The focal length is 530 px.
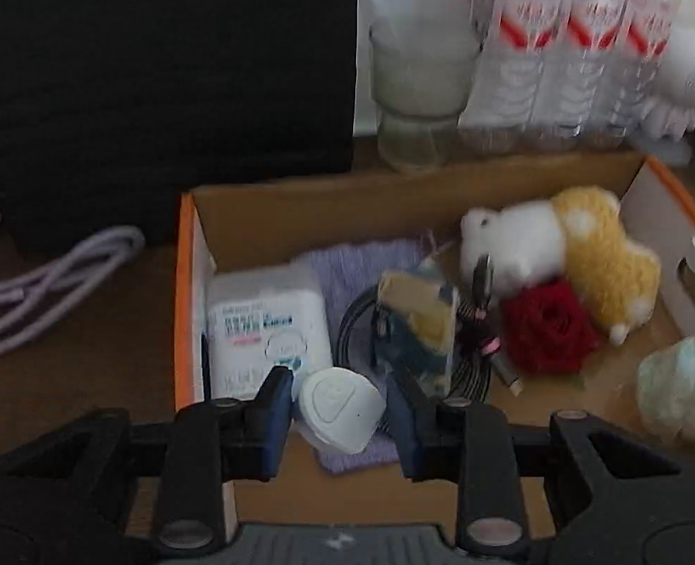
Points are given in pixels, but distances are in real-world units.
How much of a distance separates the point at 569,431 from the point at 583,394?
23.5cm

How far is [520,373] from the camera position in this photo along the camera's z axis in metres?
0.30

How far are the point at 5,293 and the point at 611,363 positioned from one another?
0.41 meters

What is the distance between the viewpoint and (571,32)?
14.06 inches

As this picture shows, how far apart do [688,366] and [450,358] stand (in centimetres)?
14.0

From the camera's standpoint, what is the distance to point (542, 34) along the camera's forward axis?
352 mm

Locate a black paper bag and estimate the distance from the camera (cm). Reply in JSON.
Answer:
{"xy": [140, 10], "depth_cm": 24.3}

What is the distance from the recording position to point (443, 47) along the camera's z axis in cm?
37.6

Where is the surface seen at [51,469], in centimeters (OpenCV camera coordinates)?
(-5.2, 3.4, 7.8)

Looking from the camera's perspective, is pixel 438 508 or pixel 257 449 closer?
pixel 257 449

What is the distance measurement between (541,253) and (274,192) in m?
0.17

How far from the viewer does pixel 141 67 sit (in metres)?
0.27

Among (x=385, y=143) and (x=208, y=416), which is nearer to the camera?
(x=208, y=416)

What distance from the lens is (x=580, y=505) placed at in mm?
71

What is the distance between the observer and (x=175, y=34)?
25.8 cm

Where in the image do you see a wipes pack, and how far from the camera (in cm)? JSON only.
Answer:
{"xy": [267, 328], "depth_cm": 27.0}

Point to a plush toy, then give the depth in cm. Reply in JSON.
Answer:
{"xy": [556, 242], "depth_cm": 31.6}

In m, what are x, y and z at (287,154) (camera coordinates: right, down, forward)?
(-0.039, -0.083, 0.334)

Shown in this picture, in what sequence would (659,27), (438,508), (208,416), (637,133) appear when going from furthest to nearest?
(637,133), (659,27), (438,508), (208,416)

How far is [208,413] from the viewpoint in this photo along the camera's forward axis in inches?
3.81

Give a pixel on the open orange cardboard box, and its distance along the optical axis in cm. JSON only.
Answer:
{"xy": [655, 216], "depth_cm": 34.3}
